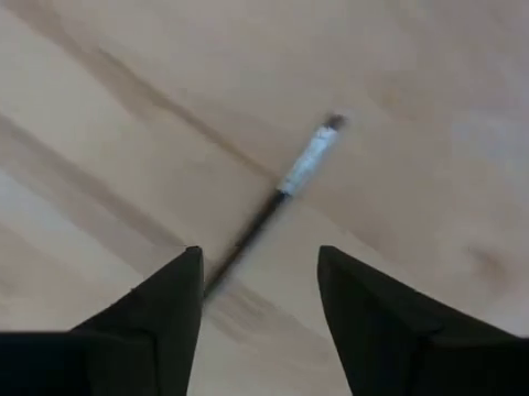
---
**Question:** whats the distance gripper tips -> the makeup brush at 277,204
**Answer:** About 47 mm straight-line.

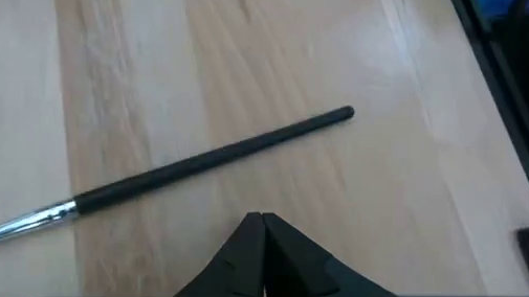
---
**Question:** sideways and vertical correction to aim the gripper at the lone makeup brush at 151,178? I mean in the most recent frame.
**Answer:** I'd say 34 mm to the left and 15 mm up.

